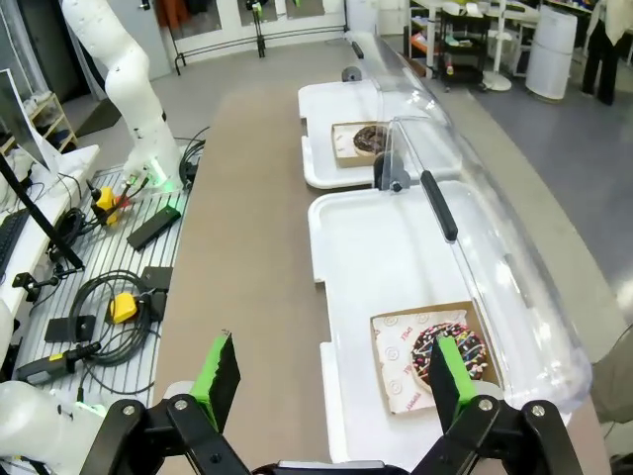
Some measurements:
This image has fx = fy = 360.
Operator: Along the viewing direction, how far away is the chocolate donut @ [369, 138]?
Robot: 0.73 m
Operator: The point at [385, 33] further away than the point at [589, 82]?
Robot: yes
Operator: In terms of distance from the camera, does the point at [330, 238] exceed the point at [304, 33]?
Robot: no
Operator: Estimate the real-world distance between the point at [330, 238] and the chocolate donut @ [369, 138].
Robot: 0.28 m
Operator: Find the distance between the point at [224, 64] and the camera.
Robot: 3.52 m
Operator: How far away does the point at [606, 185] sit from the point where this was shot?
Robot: 1.85 m
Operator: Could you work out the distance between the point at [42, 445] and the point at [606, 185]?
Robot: 2.88 m
